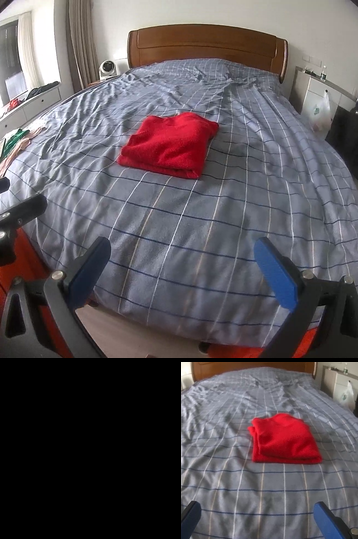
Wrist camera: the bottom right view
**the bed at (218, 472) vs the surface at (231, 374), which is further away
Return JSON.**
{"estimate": "surface at (231, 374)"}

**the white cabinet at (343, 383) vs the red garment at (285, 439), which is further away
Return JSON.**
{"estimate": "white cabinet"}

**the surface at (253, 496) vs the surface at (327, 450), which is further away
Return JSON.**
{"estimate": "surface at (327, 450)"}

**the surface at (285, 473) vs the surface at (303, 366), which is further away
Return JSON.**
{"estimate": "surface at (303, 366)"}

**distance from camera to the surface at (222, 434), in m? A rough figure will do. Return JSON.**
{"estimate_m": 0.42}

